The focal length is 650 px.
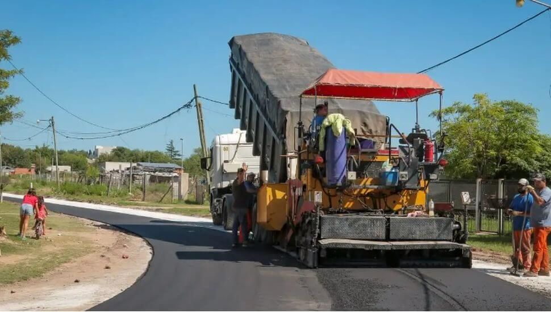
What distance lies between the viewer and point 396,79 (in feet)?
38.6

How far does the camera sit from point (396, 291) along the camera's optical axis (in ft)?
27.9

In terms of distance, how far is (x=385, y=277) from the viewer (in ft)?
31.9

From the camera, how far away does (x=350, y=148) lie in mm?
11367

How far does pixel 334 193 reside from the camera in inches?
451

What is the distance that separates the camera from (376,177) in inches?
454

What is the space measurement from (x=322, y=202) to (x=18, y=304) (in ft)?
17.3

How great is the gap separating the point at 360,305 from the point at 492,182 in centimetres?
1376

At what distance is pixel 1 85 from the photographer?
15.2 metres

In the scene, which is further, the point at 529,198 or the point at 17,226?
the point at 17,226

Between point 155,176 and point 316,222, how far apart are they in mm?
49191

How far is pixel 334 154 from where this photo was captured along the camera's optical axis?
10.9 meters

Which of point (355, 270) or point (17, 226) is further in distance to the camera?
point (17, 226)

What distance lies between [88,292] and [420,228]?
5.31 m

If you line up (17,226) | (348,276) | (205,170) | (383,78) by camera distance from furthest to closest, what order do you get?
(205,170) → (17,226) → (383,78) → (348,276)

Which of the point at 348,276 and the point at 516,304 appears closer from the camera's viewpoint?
the point at 516,304

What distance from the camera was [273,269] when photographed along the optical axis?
35.3ft

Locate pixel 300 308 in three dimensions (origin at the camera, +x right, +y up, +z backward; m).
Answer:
(0.28, -1.76, -7.48)

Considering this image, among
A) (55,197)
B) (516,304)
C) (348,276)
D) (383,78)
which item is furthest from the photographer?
(55,197)

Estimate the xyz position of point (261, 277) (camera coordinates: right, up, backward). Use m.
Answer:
(-0.21, -1.84, -9.85)

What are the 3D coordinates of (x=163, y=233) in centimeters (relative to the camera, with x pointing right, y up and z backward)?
(-313, -217, -1820)

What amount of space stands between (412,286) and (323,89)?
16.0 feet

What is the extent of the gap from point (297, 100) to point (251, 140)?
3580 millimetres
